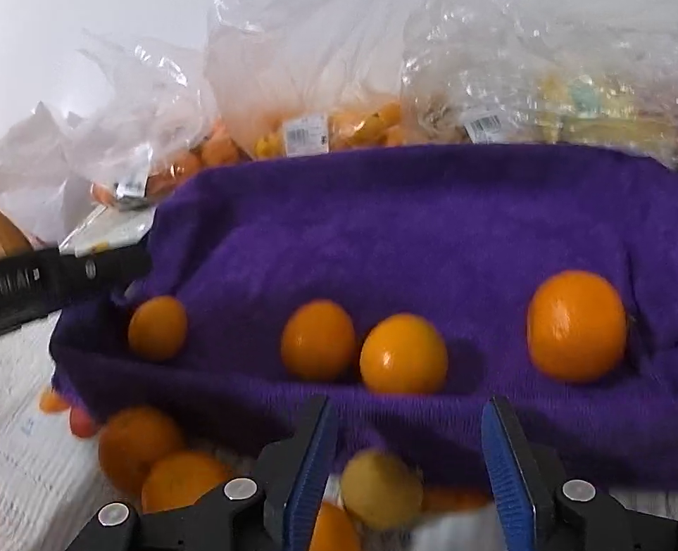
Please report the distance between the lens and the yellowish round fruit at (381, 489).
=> 12.6 centimetres
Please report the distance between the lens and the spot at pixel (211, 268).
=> 29.2 centimetres
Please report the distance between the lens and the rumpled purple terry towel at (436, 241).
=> 25.2 centimetres
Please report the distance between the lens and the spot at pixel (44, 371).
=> 26.2 centimetres
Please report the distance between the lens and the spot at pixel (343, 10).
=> 26.5 centimetres
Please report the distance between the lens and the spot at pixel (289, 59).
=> 30.9 centimetres
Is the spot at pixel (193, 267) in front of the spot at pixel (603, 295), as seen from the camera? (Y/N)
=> N
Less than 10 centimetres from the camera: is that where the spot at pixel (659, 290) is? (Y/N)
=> N
